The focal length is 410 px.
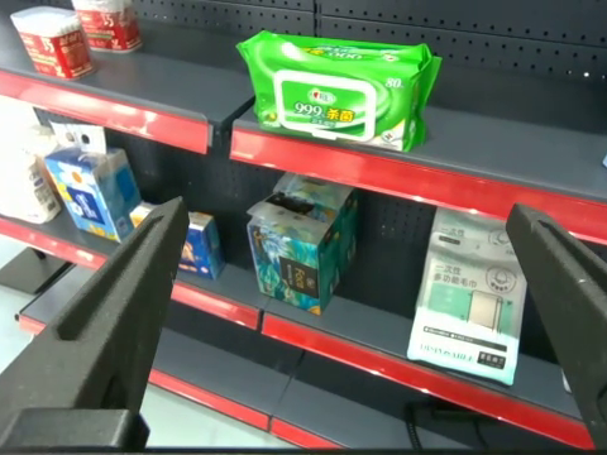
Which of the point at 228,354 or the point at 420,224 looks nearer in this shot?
the point at 420,224

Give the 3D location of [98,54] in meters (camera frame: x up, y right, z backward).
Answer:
(0.294, -0.350, -0.715)

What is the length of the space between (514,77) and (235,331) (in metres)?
0.913

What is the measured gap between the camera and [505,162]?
0.443 metres

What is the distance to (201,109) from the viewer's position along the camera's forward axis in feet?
1.817

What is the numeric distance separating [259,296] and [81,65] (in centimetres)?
49.6

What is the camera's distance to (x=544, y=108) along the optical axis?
0.536 meters

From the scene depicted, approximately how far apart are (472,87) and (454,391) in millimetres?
479

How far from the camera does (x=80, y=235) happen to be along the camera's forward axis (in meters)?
1.030

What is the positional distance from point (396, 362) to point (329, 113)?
447 millimetres

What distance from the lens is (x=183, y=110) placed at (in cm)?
55.2

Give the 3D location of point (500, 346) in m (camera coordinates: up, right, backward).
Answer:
(-0.195, 0.320, -0.658)

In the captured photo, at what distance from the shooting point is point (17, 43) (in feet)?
2.494

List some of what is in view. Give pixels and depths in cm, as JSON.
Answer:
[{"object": "green pack", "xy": [337, 92], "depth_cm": 43.6}, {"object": "teal box", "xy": [300, 240], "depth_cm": 67.3}, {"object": "white pouch", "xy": [469, 310], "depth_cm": 68.4}]

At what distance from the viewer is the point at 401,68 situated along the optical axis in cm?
40.4

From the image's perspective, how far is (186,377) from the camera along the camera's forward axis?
1087 millimetres

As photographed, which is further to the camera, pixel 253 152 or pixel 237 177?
pixel 237 177

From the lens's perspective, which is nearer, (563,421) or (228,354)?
(563,421)
